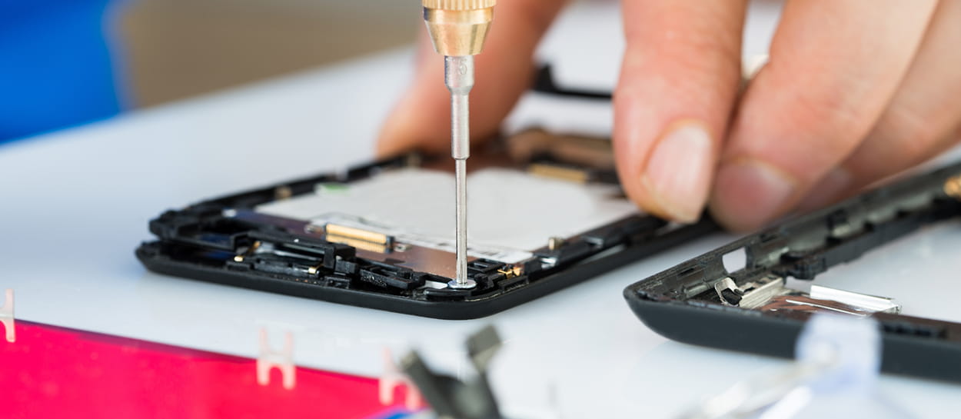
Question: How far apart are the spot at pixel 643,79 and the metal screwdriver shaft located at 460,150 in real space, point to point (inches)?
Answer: I get 2.5 inches.

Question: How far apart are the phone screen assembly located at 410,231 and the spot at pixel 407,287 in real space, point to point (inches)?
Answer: I get 1.1 inches.

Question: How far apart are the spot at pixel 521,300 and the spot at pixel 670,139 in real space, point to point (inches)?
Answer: I get 1.9 inches.

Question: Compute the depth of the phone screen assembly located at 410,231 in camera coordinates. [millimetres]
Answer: That's 274 millimetres.

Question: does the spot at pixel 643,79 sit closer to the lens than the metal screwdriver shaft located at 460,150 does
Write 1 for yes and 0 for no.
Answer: 0

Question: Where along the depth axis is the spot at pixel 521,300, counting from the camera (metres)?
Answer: It's 0.254 metres away.

